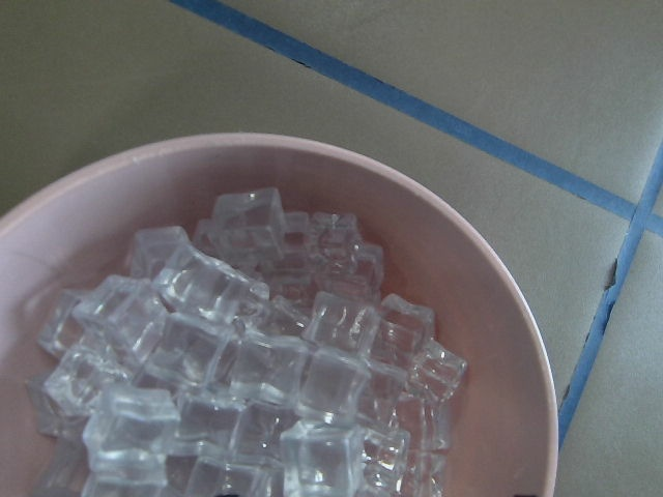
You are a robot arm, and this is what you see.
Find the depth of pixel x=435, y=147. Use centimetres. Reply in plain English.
It's about 25.2 centimeters away.
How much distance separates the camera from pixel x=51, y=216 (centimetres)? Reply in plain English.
I'd say 13.5 centimeters.
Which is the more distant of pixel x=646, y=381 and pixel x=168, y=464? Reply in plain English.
Probably pixel x=646, y=381.
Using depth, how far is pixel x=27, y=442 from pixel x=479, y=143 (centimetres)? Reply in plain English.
Just about 24.6 centimeters.
